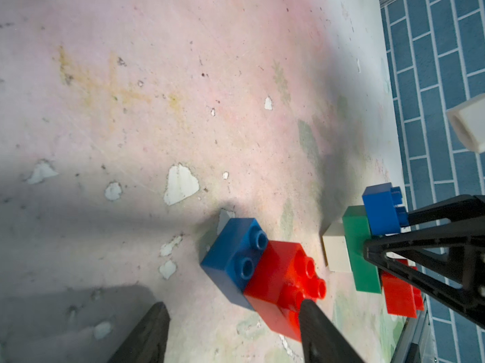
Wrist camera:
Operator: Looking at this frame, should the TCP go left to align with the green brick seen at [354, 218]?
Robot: No.
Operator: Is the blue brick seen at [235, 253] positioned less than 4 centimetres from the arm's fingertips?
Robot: Yes.
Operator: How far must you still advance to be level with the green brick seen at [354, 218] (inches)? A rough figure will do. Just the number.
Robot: 4
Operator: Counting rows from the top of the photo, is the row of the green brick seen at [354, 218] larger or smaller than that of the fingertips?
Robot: Smaller.
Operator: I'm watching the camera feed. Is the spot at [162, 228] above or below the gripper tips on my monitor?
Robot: Above.
